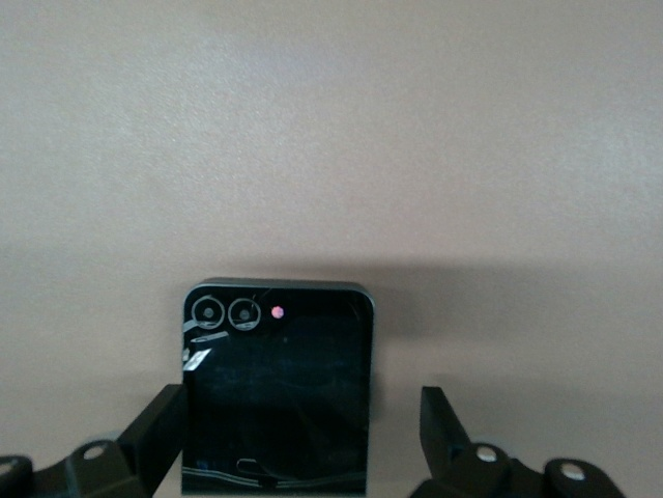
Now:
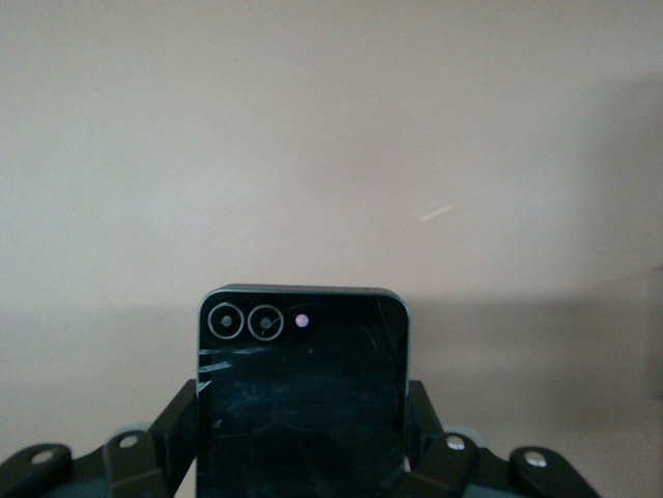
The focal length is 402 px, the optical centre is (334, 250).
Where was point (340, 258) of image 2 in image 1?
[514, 121]
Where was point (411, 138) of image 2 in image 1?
out of view
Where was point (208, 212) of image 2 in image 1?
[319, 29]
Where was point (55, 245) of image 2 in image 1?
[77, 63]
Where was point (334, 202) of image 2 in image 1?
[513, 31]
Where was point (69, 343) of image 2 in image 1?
[96, 219]
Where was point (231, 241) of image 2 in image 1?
[351, 78]
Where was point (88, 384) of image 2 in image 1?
[123, 282]
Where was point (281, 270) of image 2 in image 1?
[424, 131]
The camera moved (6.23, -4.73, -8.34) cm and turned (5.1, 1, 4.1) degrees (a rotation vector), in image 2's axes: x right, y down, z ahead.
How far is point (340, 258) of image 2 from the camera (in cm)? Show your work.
In image 1: (514, 121)
Lens distortion: small
Without the rotation = (514, 121) rotated by (-5.1, -1, -4.1) degrees = (493, 148)
Disparity in x = 493 − 340 = 153 px
Pixels from centre = 493 − 334 = 159 px
Depth = (focal length × move right − pixels from centre × move ahead) / disparity = (402 × 6.23 − 159 × (-8.34)) / 153 = (2504.46 − (-1326.06)) / 153 = 3830.52 / 153 = 25.0 cm
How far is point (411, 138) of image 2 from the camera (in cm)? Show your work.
In image 1: out of view, so can't triangulate
Estimated depth ≈ 25.2 cm
